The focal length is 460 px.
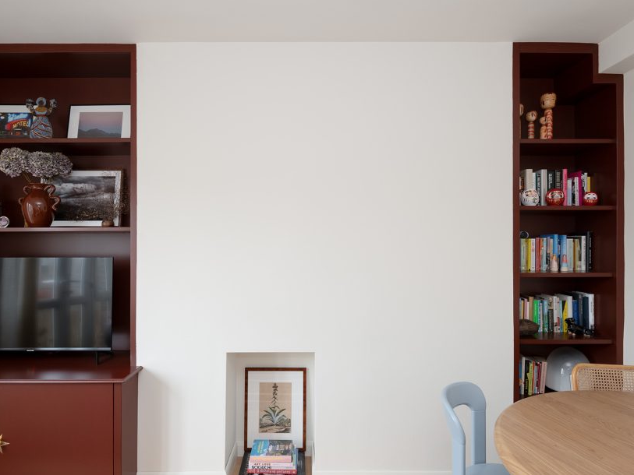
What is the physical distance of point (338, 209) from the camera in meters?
2.59

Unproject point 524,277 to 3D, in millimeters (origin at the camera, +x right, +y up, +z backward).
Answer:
(1241, -245, -2871)

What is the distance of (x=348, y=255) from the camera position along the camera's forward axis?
258 cm

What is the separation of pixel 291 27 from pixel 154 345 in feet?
6.12

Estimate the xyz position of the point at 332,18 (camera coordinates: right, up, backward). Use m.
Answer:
(0.07, 1.09, -2.35)

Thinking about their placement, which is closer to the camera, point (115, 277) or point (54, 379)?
point (54, 379)

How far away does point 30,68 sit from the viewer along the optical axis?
106 inches

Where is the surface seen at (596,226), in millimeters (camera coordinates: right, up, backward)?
(1683, 65, -2937)

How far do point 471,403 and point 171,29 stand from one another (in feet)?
7.56

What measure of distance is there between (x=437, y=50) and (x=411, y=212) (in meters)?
0.92

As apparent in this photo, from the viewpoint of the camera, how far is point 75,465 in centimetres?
217

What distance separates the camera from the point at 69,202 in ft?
8.86

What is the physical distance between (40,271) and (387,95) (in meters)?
2.19

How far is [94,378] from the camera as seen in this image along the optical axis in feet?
7.24

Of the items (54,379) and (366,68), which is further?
(366,68)

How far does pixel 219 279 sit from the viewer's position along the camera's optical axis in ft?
8.30

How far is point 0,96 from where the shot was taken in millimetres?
2820

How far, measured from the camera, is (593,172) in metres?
2.97

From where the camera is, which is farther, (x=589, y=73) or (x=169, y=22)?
(x=589, y=73)

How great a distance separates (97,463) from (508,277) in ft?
7.82

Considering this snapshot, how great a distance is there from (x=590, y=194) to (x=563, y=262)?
421 millimetres
